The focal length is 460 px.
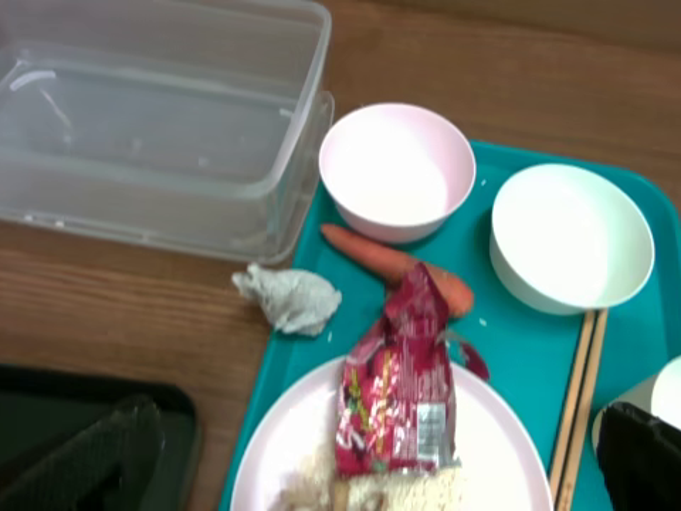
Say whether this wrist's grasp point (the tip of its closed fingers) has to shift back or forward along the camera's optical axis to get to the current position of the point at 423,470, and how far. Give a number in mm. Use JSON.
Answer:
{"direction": "forward", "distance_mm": 164}

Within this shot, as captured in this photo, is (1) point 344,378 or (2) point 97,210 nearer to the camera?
(1) point 344,378

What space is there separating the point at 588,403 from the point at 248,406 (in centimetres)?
22.7

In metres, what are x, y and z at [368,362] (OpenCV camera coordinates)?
(0.018, 0.067, 0.289)

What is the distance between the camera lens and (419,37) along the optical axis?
19.28 inches

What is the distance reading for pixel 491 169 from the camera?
0.402m

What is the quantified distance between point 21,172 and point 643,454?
0.345 metres

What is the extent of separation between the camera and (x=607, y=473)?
8.8 centimetres

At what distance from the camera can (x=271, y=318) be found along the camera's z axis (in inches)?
11.92

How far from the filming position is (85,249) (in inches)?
14.58

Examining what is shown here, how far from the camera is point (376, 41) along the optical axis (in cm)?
48.6

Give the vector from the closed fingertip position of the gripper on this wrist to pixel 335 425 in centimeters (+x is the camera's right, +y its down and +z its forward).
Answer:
(-1.0, 7.5, 20.1)

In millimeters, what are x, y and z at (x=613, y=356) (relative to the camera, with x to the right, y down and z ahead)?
(201, 75, 320)

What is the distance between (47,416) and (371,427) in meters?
0.206

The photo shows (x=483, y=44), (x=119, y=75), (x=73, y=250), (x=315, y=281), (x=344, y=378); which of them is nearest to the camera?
(x=344, y=378)

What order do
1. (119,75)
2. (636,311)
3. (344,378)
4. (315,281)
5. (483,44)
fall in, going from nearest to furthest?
(344,378)
(315,281)
(636,311)
(119,75)
(483,44)

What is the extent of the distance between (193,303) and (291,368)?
0.294 ft

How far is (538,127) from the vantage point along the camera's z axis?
1.418ft

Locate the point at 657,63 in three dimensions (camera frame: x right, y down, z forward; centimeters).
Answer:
(35.1, -21.4, 47.8)

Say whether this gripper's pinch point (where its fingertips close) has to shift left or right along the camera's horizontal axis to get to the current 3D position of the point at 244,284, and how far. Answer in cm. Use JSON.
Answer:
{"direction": "left", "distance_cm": 6.5}

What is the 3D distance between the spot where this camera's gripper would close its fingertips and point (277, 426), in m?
0.215

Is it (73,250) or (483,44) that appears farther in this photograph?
(483,44)

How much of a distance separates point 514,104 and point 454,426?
326 millimetres

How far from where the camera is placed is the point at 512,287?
327 millimetres

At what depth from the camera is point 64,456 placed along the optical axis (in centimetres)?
7.2

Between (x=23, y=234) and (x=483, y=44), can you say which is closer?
(x=23, y=234)

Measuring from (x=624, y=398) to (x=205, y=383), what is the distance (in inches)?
10.59
